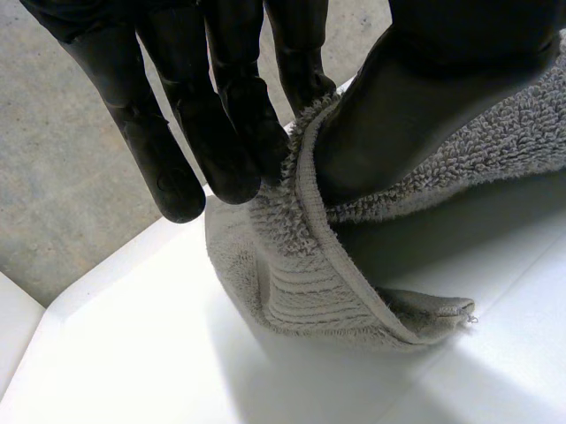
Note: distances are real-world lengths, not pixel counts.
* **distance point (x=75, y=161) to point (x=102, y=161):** 0.037 meters
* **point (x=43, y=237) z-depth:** 0.547 meters
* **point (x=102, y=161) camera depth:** 0.556 meters
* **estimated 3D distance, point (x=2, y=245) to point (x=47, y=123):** 0.200 meters
